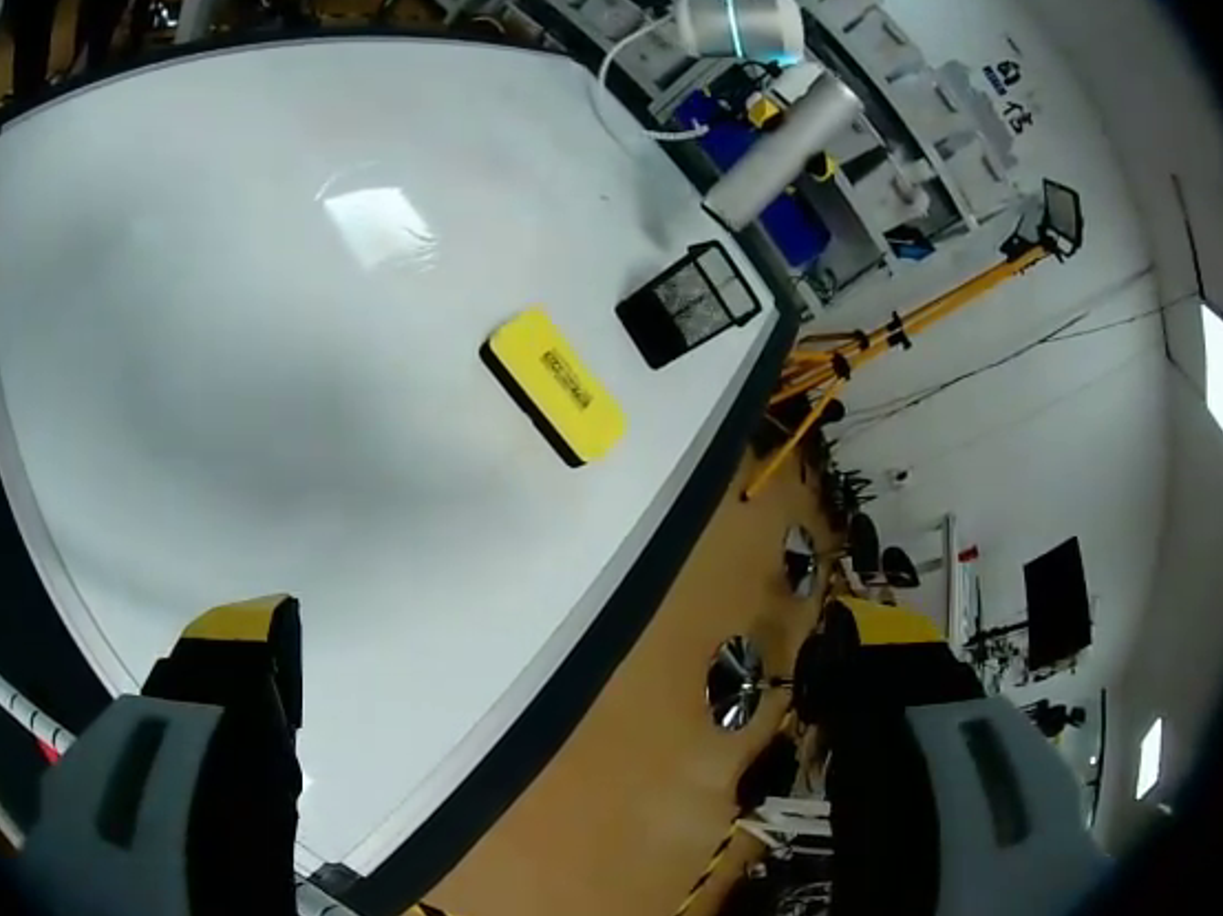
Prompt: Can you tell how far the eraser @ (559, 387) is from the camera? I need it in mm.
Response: 312 mm

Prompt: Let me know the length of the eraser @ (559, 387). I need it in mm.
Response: 113 mm

